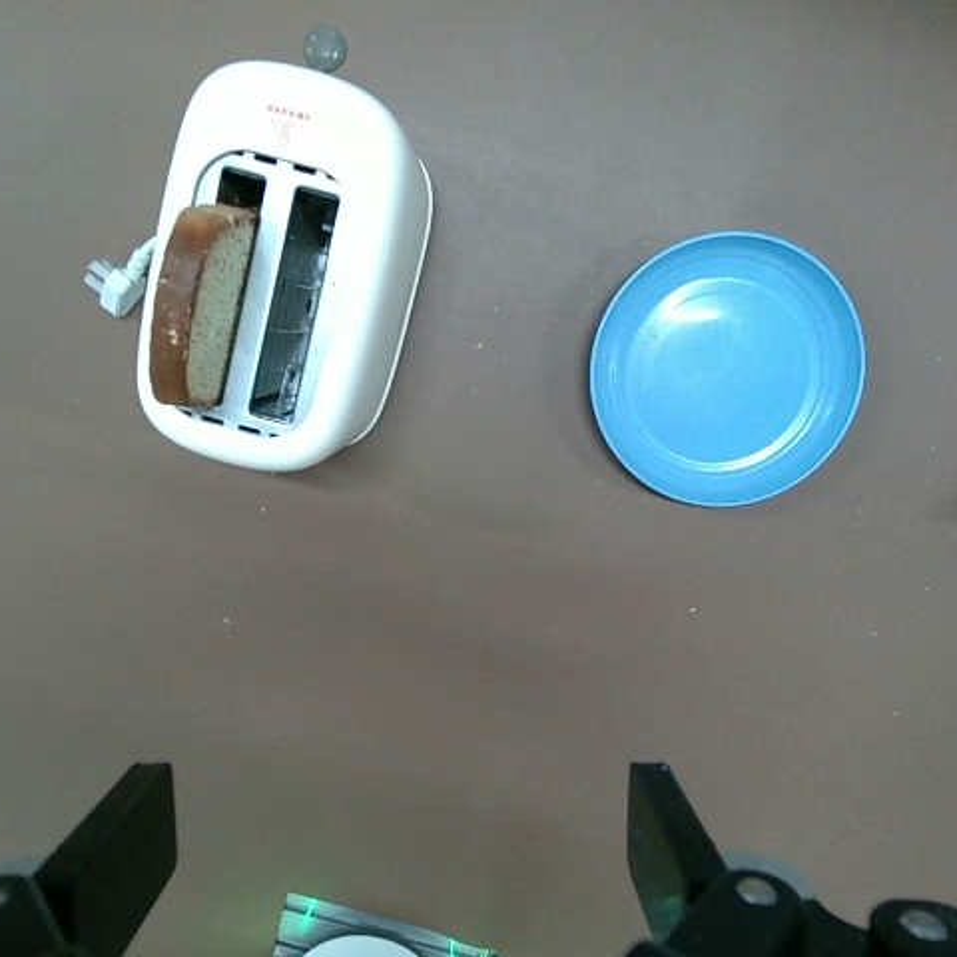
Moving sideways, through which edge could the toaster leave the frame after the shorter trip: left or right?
Left.

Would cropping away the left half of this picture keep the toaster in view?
No.

